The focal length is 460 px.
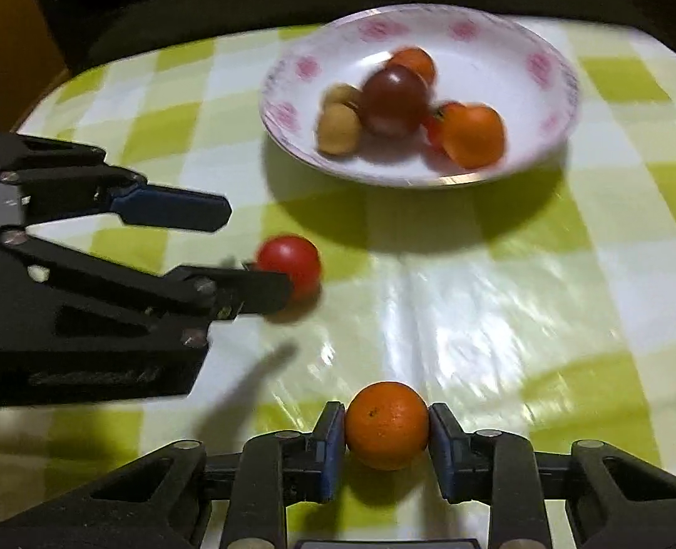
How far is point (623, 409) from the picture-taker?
15.4 cm

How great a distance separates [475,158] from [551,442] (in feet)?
0.410

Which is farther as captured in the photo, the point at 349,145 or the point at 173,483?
the point at 349,145

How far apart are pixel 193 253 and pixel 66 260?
0.126m

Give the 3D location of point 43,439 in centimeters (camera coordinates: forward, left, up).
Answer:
(18.4, 14.7, -7.7)

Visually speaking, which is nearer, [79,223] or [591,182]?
[591,182]

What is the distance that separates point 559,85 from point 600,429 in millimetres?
188

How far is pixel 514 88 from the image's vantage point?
0.253 m

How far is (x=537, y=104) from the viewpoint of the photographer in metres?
0.238

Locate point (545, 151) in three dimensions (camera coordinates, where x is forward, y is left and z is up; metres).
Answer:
(0.190, -0.092, 0.057)

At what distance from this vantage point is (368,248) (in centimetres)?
21.8

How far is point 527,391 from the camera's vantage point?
16.7 cm

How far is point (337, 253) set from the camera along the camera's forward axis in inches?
8.62

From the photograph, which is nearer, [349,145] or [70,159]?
[70,159]

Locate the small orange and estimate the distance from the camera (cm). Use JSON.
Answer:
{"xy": [386, 425], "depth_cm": 12.5}

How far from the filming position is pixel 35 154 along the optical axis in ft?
0.469

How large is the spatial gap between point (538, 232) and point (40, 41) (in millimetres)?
892

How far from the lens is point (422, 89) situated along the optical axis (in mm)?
222
